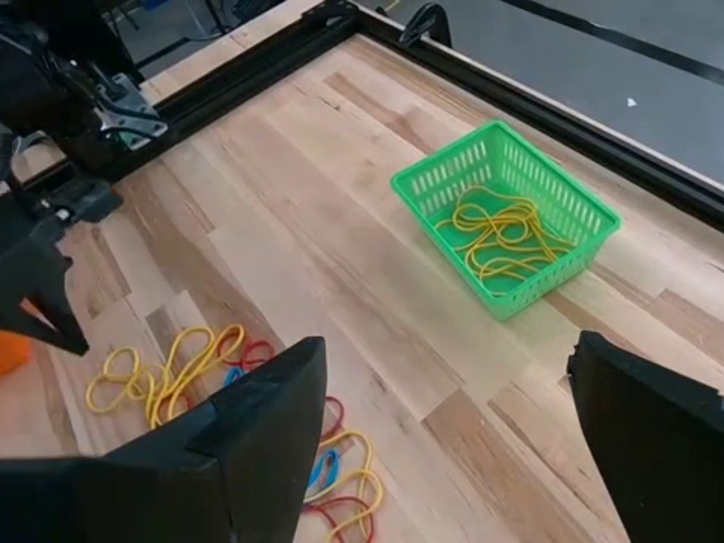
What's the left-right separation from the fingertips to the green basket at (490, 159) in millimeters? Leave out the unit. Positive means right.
+64
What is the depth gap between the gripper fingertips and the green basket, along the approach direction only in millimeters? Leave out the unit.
353
